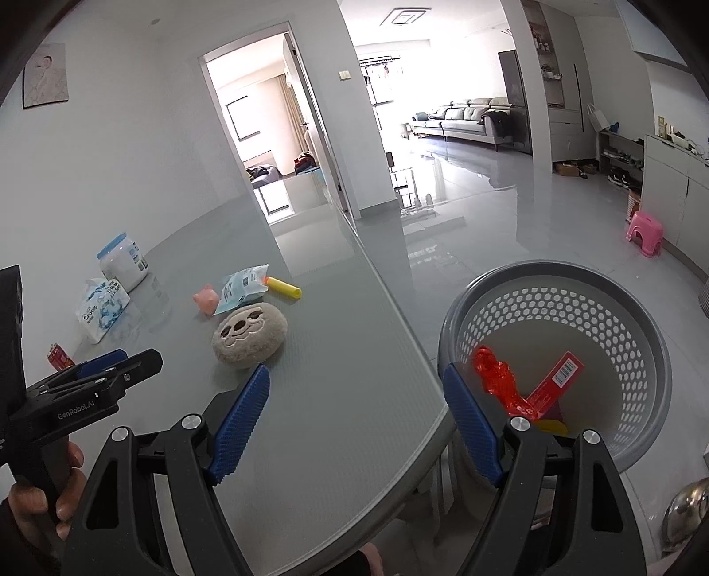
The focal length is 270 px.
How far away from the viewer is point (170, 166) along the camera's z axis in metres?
1.526

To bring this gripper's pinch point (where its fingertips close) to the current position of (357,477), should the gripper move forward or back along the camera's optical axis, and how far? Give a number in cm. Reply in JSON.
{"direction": "forward", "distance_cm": 2.0}

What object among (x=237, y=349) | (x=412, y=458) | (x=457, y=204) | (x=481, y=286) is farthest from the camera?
(x=457, y=204)

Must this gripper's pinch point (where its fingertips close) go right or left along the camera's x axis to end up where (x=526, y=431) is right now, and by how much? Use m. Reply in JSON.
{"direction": "right", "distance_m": 0.051}

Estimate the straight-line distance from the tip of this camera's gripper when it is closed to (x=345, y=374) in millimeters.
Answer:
92

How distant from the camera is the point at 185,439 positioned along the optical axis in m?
0.060

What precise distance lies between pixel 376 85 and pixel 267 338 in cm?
691.1

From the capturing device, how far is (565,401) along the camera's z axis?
0.279 m

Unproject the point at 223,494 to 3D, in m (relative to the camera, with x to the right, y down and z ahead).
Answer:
(-0.101, 0.146, 0.151)

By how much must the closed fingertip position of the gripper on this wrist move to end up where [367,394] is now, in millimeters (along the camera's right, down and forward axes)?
(7, 33, 69)

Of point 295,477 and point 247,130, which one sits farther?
point 247,130

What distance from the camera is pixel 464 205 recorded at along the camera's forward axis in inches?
85.06

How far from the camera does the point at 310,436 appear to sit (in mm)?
181

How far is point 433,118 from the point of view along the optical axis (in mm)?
5048

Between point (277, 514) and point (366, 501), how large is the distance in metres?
0.062

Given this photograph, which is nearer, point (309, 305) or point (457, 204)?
point (309, 305)

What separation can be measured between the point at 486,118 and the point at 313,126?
9.405ft

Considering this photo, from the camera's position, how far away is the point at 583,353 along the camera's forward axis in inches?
10.64

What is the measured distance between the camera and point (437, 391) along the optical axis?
0.184m

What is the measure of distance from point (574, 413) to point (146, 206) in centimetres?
220.3

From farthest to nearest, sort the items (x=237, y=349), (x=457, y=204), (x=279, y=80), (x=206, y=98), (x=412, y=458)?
1. (x=279, y=80)
2. (x=457, y=204)
3. (x=206, y=98)
4. (x=237, y=349)
5. (x=412, y=458)

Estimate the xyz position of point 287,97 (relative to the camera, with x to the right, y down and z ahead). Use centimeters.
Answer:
(-145.5, -433.1, 442.3)

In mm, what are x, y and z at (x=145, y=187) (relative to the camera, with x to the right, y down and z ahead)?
(-1437, -787, 1313)

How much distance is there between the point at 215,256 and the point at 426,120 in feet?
21.618

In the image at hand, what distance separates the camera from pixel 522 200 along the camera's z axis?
6.521 ft

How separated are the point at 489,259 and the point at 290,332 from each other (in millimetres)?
1528
